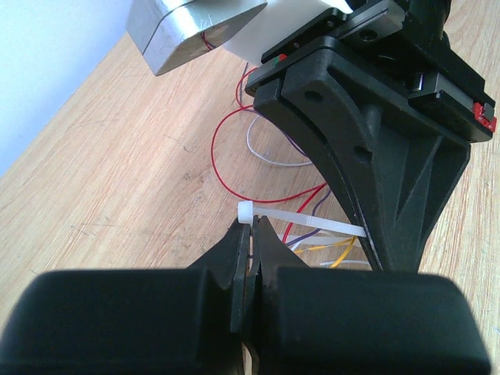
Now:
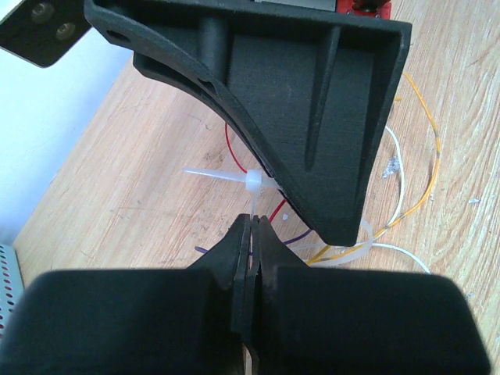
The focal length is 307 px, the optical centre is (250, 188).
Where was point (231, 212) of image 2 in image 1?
[214, 232]
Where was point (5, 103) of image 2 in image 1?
out of view
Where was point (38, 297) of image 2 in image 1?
on the gripper
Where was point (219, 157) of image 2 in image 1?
[200, 178]
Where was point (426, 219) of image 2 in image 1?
hidden
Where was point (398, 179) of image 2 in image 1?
hidden
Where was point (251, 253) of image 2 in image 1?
on the gripper
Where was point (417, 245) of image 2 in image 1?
hidden
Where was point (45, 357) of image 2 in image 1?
on the gripper
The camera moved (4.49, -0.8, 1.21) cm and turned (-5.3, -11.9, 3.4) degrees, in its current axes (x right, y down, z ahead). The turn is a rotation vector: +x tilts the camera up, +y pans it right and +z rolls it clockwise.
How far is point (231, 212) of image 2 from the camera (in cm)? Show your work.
In image 1: (214, 232)
Lens distortion: small
Corrected for the turn = (214, 232) rotated by (5.3, 11.9, -3.4) degrees = (280, 203)
Parallax in x = 280 - 231 = 49 px
Pixels from centre = 280 - 250 = 30 px
Depth = (focal length * move right - pixels from centre * move ahead) / parallax = (307 * 4.49 - 30 * 1.21) / 49 = (1378.43 - 36.3) / 49 = 1342.13 / 49 = 27.4 cm
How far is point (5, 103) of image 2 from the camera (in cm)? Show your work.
In image 1: out of view, so can't triangulate
Depth ≈ 49.5 cm
